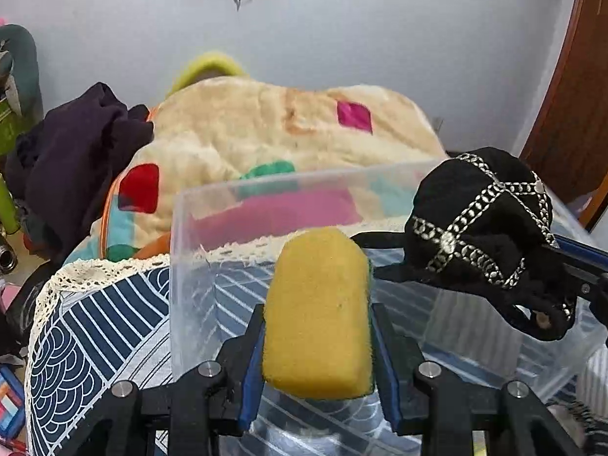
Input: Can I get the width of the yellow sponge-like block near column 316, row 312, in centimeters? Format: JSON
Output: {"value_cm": 3.6}
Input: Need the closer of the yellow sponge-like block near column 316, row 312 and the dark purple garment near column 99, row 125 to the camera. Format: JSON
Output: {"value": "yellow sponge-like block"}
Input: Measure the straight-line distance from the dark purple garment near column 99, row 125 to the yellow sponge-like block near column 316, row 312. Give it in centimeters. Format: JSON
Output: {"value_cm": 53.5}
